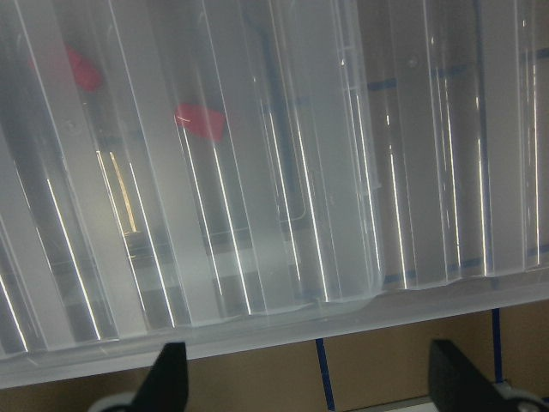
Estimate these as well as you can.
[request] How far into the scene is the spot at (260, 394), counting from the camera in cm?
[reply] About 55.3 centimetres.
[request] How far into the scene is the spot at (473, 305), counting from the camera in cm?
[reply] About 32.0 centimetres.
[request] How far into the scene is the spot at (426, 357), counting from the camera in cm?
[reply] About 55.1 centimetres.
